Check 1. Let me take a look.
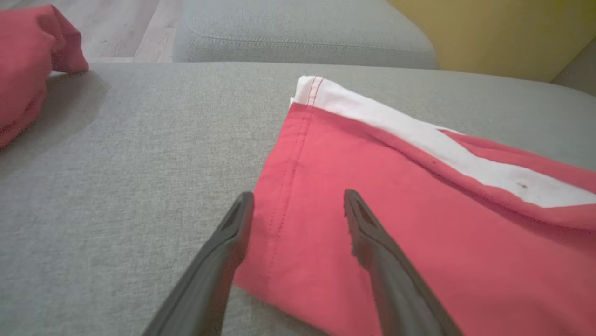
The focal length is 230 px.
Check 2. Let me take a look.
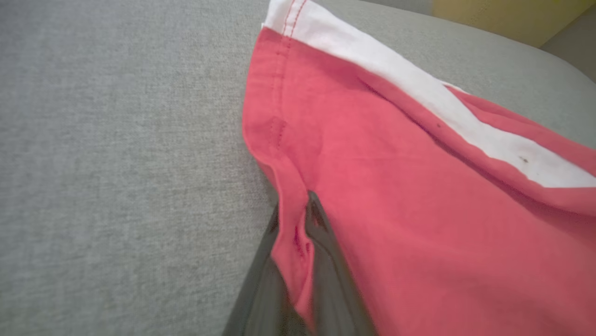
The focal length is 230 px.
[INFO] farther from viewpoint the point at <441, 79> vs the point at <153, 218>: The point at <441, 79>
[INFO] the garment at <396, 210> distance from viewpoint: 98 mm
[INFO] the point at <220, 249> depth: 86 mm
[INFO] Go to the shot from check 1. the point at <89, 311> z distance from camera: 92 mm
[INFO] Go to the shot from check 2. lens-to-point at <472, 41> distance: 250 mm
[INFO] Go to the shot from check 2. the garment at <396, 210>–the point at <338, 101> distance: 64 mm
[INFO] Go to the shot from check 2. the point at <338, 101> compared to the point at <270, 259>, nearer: The point at <270, 259>
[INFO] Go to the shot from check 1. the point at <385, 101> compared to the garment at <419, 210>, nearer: The garment at <419, 210>
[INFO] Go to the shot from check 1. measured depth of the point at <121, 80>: 204 mm
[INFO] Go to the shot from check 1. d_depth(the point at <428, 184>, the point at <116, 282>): 44 mm
